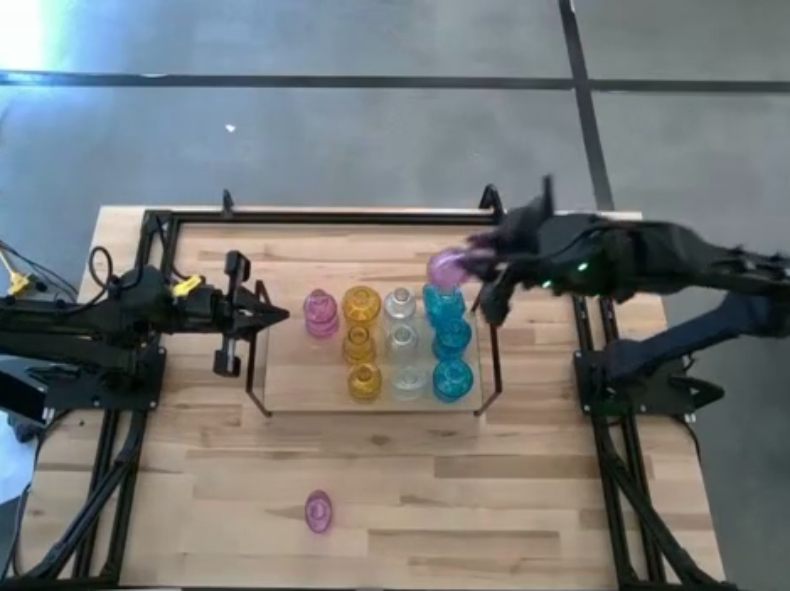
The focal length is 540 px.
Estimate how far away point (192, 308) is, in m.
0.712
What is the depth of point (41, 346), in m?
0.829
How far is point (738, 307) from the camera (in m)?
0.731
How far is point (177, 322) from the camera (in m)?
0.779
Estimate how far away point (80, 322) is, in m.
0.766
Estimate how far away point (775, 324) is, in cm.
66.7
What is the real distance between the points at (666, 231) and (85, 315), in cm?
75.7
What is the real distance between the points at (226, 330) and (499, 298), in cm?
37.8
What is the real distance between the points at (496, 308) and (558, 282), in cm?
7.9
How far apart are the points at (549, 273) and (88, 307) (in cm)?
63.8
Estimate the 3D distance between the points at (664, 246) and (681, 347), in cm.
32.0
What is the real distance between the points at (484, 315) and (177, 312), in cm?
43.2
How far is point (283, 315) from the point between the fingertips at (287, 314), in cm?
0.7
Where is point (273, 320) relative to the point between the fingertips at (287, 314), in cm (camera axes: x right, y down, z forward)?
-1.9, 1.0, -0.2
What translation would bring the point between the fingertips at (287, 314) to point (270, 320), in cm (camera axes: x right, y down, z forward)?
-2.3, 0.9, -0.6
